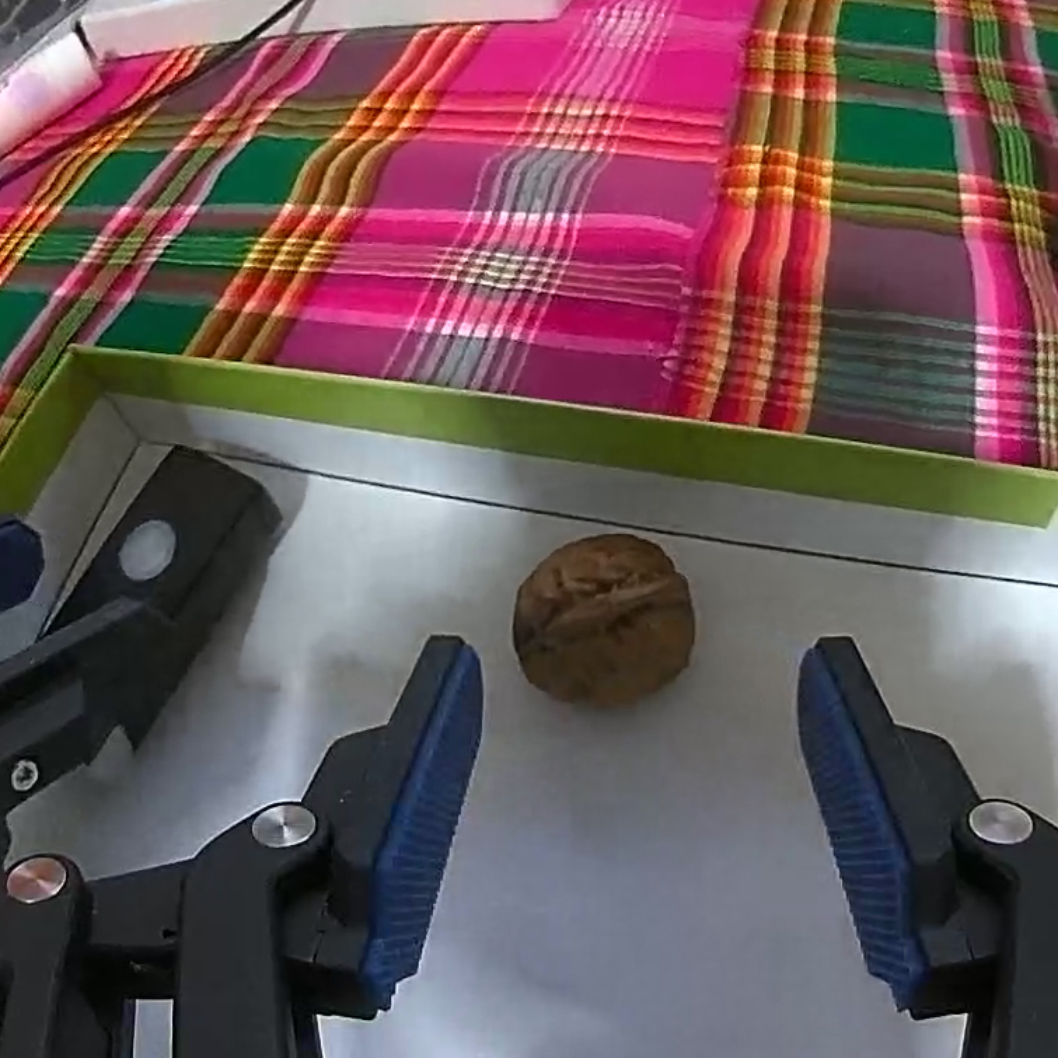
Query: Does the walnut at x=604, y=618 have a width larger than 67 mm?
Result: no
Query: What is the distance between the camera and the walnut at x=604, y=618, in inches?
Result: 5.2 in
